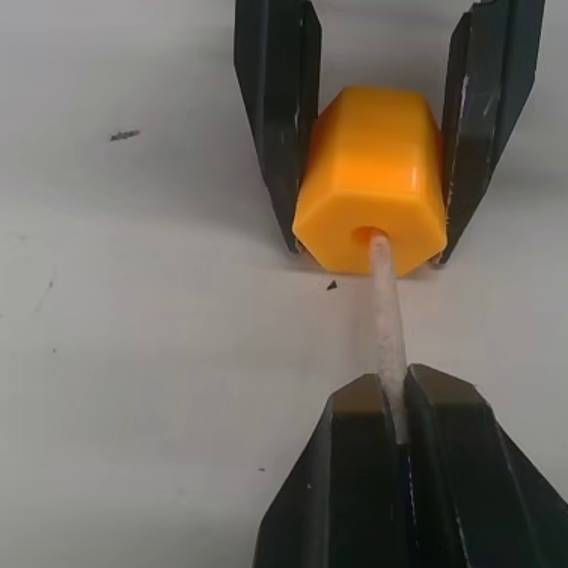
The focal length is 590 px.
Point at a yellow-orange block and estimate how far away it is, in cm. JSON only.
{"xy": [374, 166], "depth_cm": 11.2}
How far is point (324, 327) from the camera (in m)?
0.124
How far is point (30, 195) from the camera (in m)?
0.140
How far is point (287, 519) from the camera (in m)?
0.068
